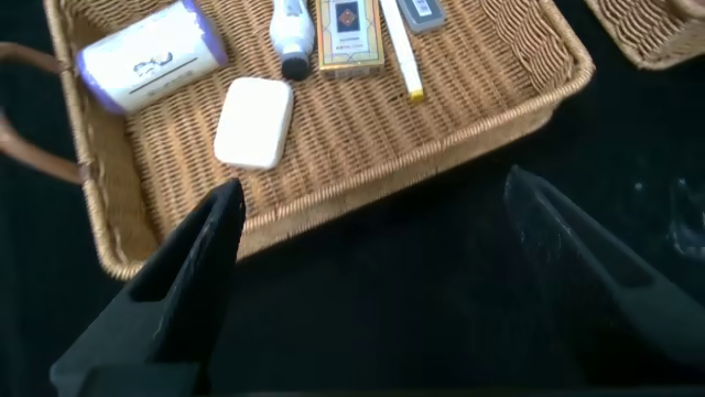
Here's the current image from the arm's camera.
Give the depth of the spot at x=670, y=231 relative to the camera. Around 29.7 cm.
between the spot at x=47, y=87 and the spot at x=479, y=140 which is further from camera The farther one is the spot at x=47, y=87.
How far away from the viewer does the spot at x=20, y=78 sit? Its depth is about 37.9 cm.
